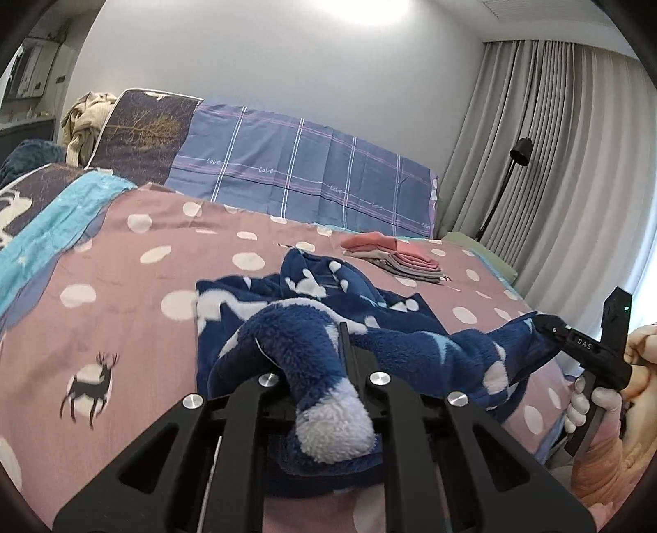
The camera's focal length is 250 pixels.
(1) Is the separation between the spot at pixel [219, 308] and the camera under 700mm? Answer in JSON.
Solution: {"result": true}
(2) Is the separation between the spot at pixel [357, 160] and the camera under 900mm? Answer in JSON.
Solution: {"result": false}
(3) Is the separation between the spot at pixel [178, 383] and the camera under 400mm? Answer in JSON.
Solution: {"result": true}
(4) Is the separation between the spot at pixel [460, 89] and the camera under 1000mm? Answer in JSON.
Solution: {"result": false}
(5) Is the separation between the spot at pixel [374, 423] and the camera under 30mm? Answer in JSON.
Solution: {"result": false}
